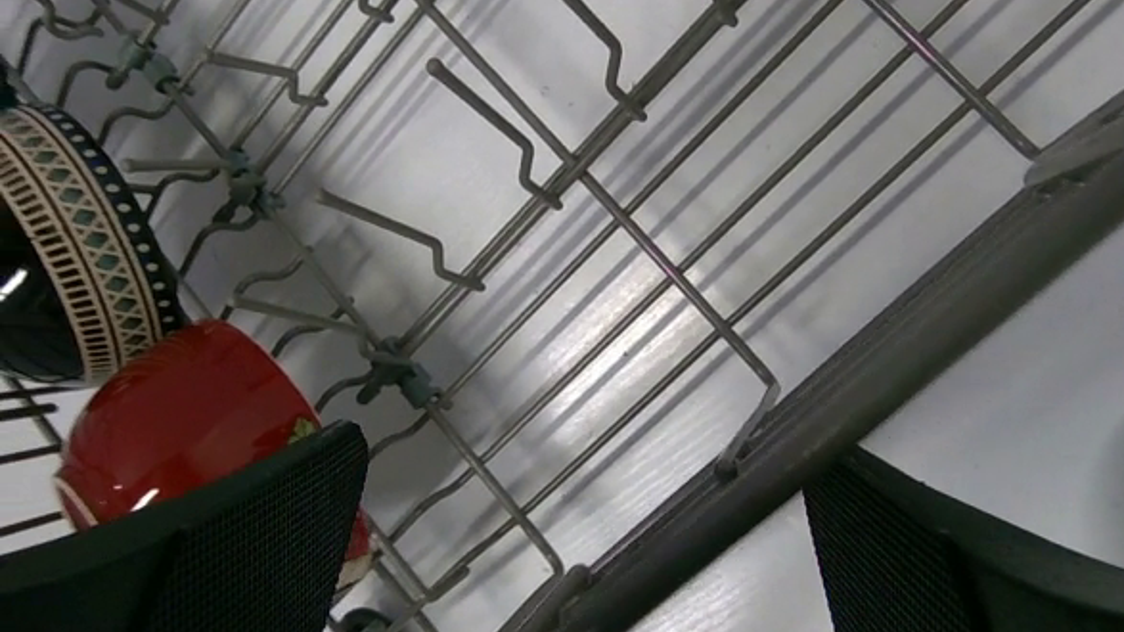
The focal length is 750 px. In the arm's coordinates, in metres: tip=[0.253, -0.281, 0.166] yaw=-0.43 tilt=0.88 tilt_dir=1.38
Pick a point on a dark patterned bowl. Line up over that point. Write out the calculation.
Dark patterned bowl: at (87, 278)
Where the gripper would land: (706, 381)
Offset right in the image ≈ -0.191 m
Offset up in the image ≈ 0.036 m
Image right, in the arm's axes = (cos(yaw), sin(yaw)) = (cos(-0.43), sin(-0.43)) = (0.909, -0.417)
Image up, in the arm's axes = (-sin(yaw), cos(yaw)) = (0.417, 0.909)
Move = offset right × image right + offset up × image up = -0.191 × (0.909, -0.417) + 0.036 × (0.417, 0.909) = (-0.159, 0.112) m
Target = tip + move = (0.253, -0.281) + (-0.159, 0.112) = (0.094, -0.169) m
Distance to move = √((-0.159)² + 0.112²) = 0.194 m
Lined up before moving (within 0.02 m)? 0.194 ≥ 0.02, so no
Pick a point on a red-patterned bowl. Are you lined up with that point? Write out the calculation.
Red-patterned bowl: at (202, 406)
Where the gripper would land: (706, 381)
Offset right in the image ≈ -0.141 m
Offset up in the image ≈ -0.004 m
Image right, in the arm's axes = (cos(yaw), sin(yaw)) = (cos(-0.43), sin(-0.43)) = (0.909, -0.417)
Image up, in the arm's axes = (-sin(yaw), cos(yaw)) = (0.417, 0.909)
Move = offset right × image right + offset up × image up = -0.141 × (0.909, -0.417) + (-0.004) × (0.417, 0.909) = (-0.130, 0.055) m
Target = tip + move = (0.253, -0.281) + (-0.130, 0.055) = (0.123, -0.226) m
Distance to move = √((-0.130)² + 0.055²) = 0.141 m
Lined up (within 0.02 m)? 0.141 ≥ 0.02, so no
